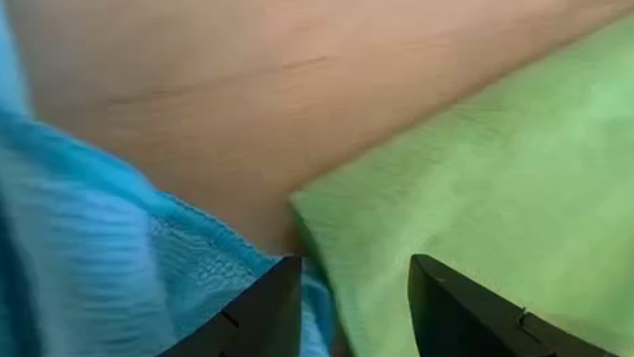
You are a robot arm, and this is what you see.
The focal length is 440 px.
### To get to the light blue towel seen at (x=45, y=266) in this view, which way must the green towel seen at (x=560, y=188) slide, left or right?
left

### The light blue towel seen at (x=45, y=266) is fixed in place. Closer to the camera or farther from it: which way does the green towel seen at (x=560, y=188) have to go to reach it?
closer

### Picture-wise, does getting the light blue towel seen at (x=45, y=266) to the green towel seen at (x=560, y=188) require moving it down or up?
up

